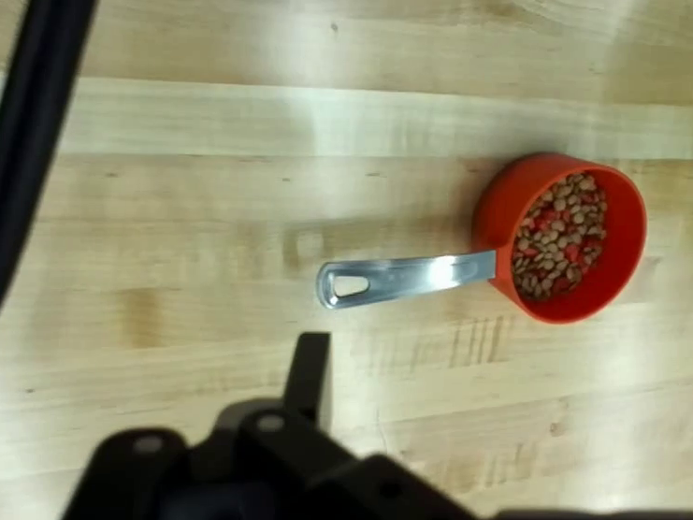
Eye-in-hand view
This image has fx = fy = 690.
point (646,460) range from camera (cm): 40.7
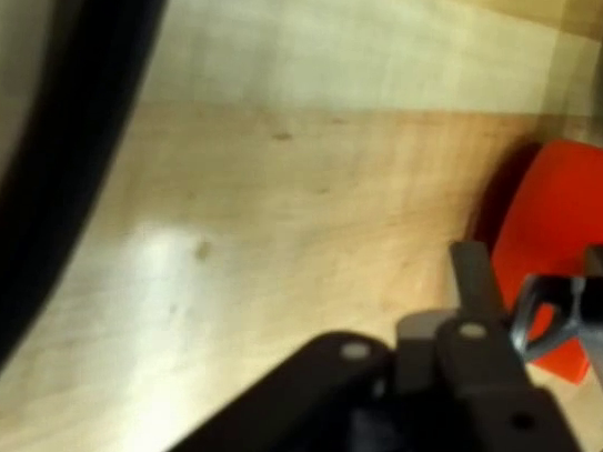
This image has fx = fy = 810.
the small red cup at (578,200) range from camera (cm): 22.1
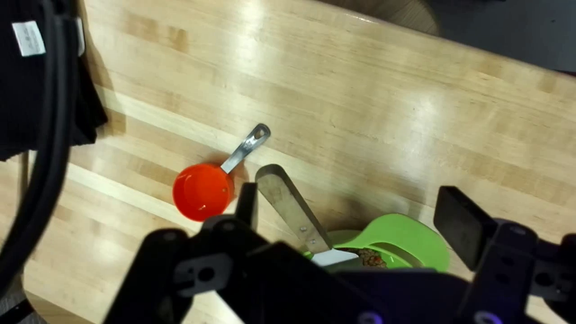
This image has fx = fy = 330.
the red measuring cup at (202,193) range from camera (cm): 45.2
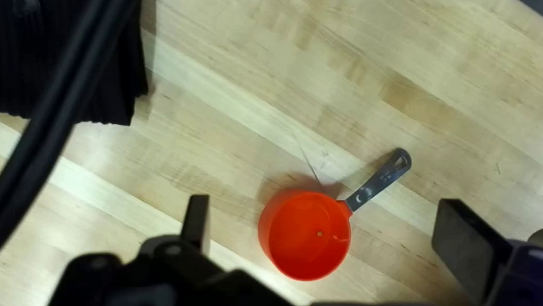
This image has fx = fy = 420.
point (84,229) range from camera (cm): 36.7
